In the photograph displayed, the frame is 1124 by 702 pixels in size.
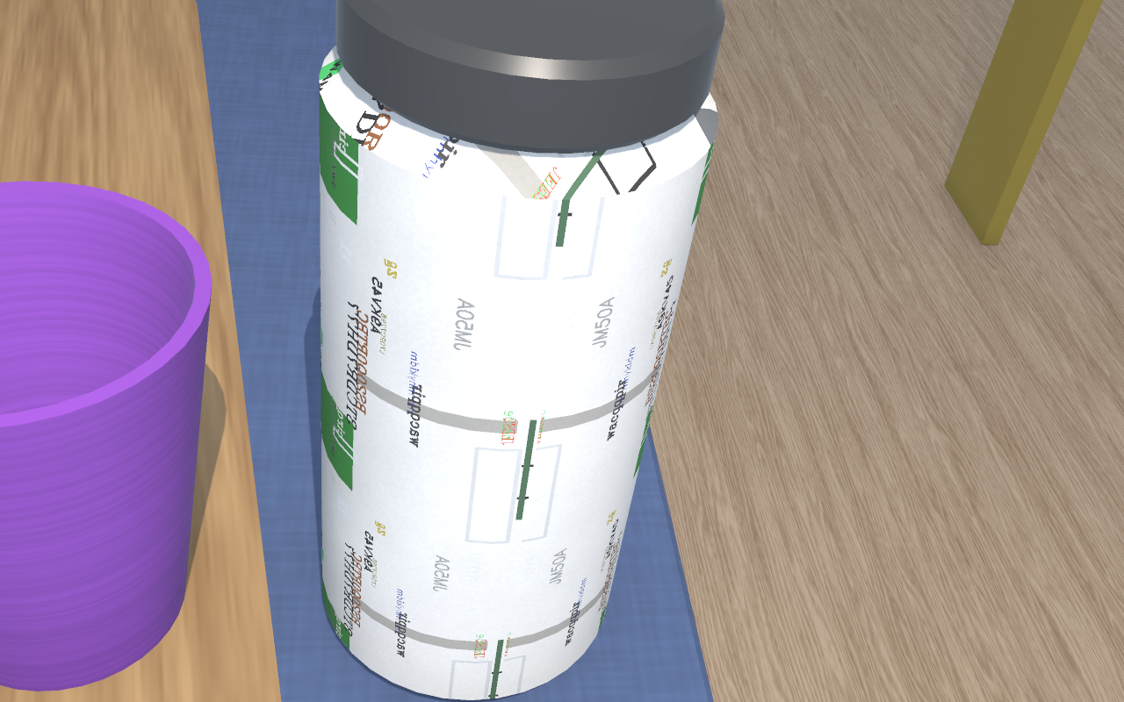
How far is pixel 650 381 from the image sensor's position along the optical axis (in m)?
0.222

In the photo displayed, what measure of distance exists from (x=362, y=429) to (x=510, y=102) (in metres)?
0.075

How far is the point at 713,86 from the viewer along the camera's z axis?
97.02 inches

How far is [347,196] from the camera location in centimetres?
19.2

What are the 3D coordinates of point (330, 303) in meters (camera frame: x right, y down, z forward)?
(-0.040, -0.008, 0.212)

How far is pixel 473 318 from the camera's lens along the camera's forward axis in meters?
0.191

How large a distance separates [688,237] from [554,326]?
2.9cm

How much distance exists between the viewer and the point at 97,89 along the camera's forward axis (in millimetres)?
441

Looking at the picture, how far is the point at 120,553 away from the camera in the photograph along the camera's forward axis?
9.08 inches

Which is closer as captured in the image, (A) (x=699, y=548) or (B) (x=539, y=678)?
(B) (x=539, y=678)

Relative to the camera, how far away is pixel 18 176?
0.393 meters

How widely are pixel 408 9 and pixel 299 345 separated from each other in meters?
0.187

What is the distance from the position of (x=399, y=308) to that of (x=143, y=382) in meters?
0.047

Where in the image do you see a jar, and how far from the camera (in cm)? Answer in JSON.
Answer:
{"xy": [497, 316], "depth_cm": 19.1}

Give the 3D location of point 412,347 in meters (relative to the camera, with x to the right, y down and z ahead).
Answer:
(-0.025, -0.001, 0.199)

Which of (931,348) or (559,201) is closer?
(559,201)

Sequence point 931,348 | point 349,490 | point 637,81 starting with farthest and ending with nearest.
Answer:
point 931,348 > point 349,490 > point 637,81

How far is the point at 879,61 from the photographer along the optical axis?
2653mm
